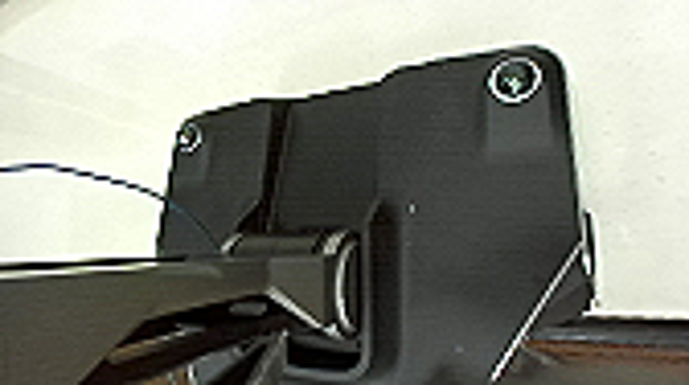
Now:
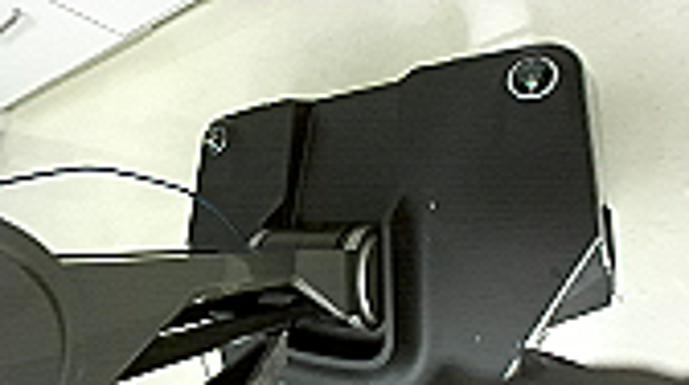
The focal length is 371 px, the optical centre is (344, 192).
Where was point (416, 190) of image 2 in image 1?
[395, 193]
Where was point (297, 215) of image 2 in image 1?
[273, 217]
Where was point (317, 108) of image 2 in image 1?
[295, 108]
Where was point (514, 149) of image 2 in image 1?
[496, 152]
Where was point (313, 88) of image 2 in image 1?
[292, 86]
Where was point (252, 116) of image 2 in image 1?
[226, 115]
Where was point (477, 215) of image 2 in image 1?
[458, 219]
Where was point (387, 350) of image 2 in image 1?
[363, 361]
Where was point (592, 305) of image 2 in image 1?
[572, 312]
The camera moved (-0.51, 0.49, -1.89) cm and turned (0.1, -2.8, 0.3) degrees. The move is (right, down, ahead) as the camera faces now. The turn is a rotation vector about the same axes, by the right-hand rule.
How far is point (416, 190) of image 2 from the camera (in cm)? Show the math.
Match in image 1: (395, 193)
Lens distortion: small
Without the rotation = (395, 193) rotated by (-0.1, 2.8, -0.3) degrees = (414, 193)
Shift in y = 193 - 190 = 3 px, too small to triangulate
Estimated depth ≈ 47.7 cm
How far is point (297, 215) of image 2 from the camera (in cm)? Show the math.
Match in image 1: (273, 217)
Lens distortion: small
Without the rotation = (273, 217) rotated by (-0.1, 2.8, -0.3) degrees = (292, 218)
Shift in x = 292 - 297 = -5 px, too small to triangulate
Estimated depth ≈ 61.5 cm
